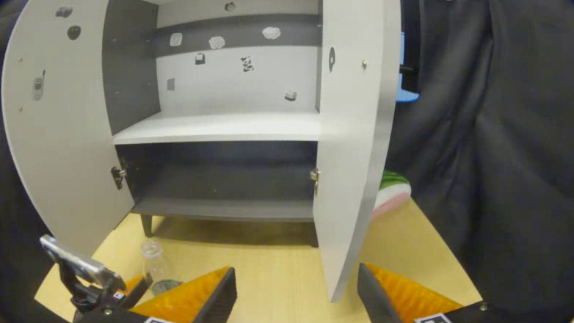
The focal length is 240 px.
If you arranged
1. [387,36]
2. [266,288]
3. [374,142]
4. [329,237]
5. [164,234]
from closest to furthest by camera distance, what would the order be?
[387,36]
[374,142]
[329,237]
[266,288]
[164,234]

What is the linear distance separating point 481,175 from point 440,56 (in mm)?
570

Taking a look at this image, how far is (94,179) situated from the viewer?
37.4cm

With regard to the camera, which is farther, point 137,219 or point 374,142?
point 137,219

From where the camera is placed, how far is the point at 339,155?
11.14 inches

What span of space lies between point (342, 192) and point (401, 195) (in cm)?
47.5

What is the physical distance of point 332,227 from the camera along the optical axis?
12.44 inches

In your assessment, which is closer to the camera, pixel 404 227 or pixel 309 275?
pixel 309 275

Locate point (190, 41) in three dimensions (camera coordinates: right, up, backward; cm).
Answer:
(-28.7, 40.8, -56.6)

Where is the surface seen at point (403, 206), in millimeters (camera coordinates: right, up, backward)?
(380, -164, -684)

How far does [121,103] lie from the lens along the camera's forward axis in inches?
18.06

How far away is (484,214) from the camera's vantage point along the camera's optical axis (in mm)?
721

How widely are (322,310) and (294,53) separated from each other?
0.719 m

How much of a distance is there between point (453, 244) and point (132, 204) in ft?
4.421

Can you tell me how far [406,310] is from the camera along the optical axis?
77 mm

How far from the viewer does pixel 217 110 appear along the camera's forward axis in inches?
26.27

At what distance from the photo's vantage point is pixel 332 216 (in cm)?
31.6

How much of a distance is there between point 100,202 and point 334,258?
497 mm

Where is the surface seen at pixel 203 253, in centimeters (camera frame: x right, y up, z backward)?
(-21.8, -26.7, -53.4)

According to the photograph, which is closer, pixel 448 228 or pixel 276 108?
pixel 276 108

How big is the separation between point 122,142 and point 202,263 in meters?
0.379

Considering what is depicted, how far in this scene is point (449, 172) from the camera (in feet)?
2.832

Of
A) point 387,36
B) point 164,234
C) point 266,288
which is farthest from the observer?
point 164,234
